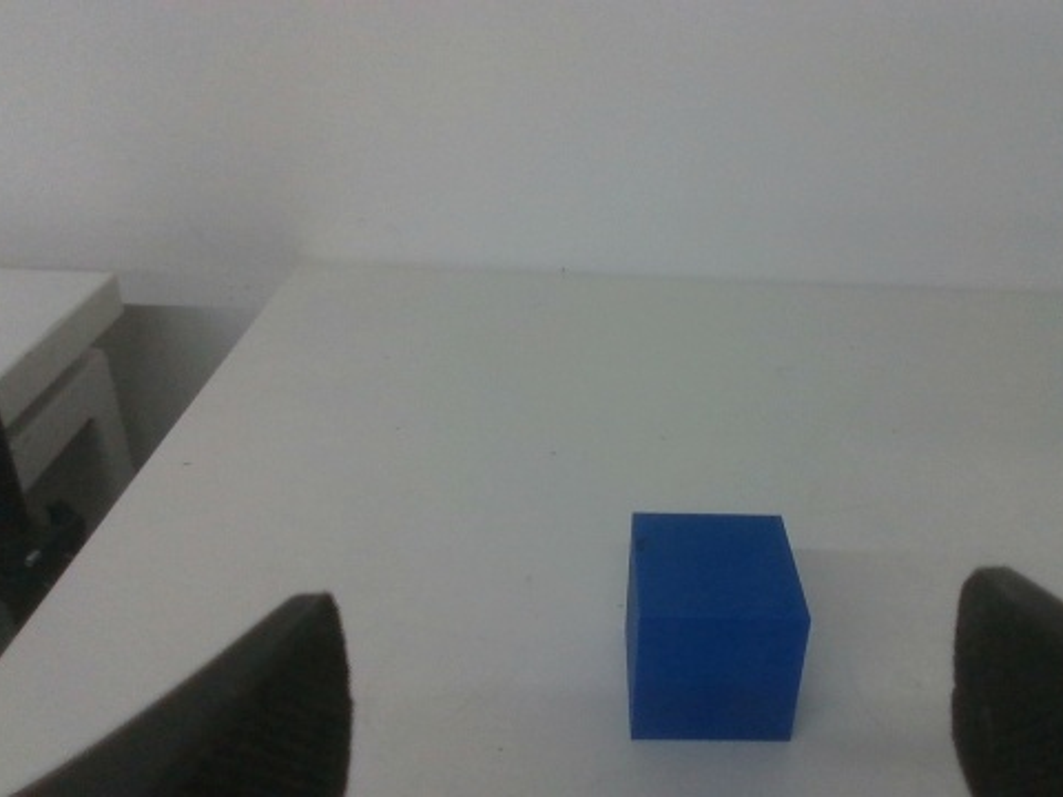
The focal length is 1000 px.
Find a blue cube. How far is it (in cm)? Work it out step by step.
Location: (718, 609)
Edges: (718, 514), (718, 738)
Size in pixels = 738 - 514 = 224 px
Physical size: about 6.9 cm
Depth = focal length * physical size / size in pixels = 1000 * 6.9 / 224 = 30.8 cm
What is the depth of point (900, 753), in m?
0.314
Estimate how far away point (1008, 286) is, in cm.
64.0
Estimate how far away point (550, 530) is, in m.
0.409
